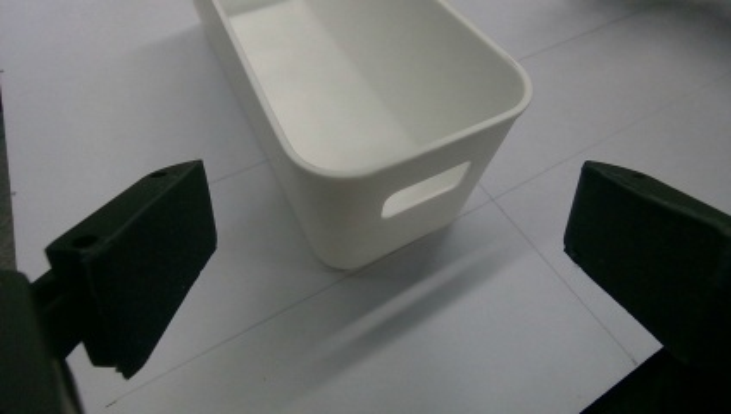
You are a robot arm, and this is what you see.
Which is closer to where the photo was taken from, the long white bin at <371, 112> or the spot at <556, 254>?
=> The spot at <556, 254>.
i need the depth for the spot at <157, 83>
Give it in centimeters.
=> 27.3 cm.
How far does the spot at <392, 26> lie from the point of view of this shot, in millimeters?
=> 213 mm.
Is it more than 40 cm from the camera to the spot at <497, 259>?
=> Nope.
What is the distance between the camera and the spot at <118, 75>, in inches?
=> 10.9 in.
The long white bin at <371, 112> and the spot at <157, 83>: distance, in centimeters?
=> 15.9 cm.
